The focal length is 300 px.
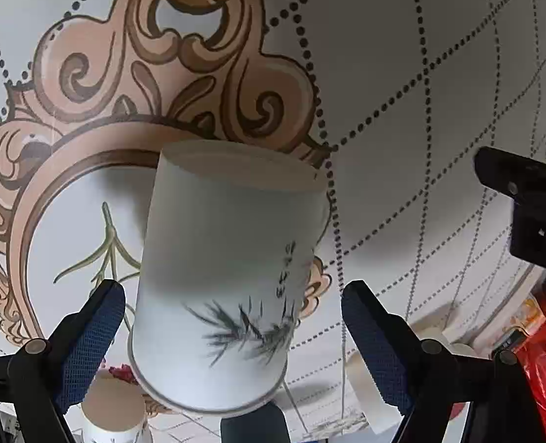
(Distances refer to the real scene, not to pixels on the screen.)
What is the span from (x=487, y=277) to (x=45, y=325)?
40.1 centimetres

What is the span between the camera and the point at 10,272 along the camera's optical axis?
136 mm

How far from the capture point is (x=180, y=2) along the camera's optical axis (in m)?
0.09

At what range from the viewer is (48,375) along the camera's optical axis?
0.179 ft

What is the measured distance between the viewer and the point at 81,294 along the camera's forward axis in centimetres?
15.6

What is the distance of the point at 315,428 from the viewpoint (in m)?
0.41

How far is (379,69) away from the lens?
0.12 meters

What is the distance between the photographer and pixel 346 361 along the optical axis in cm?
27.4

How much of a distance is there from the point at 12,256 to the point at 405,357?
0.20 metres

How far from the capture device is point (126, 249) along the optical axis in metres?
0.14

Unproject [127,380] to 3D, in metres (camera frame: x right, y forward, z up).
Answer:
(-0.124, 0.222, -0.147)

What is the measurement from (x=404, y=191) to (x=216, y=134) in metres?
0.11

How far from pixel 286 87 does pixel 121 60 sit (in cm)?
6.8

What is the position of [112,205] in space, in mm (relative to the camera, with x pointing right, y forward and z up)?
(-75, 128, 7)

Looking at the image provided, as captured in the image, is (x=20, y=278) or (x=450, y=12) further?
(x=20, y=278)

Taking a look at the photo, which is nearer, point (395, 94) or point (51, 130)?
point (51, 130)

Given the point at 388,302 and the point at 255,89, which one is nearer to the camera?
the point at 255,89

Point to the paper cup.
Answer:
(225,285)

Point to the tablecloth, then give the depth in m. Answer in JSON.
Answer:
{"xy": [407, 14], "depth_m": 0.105}
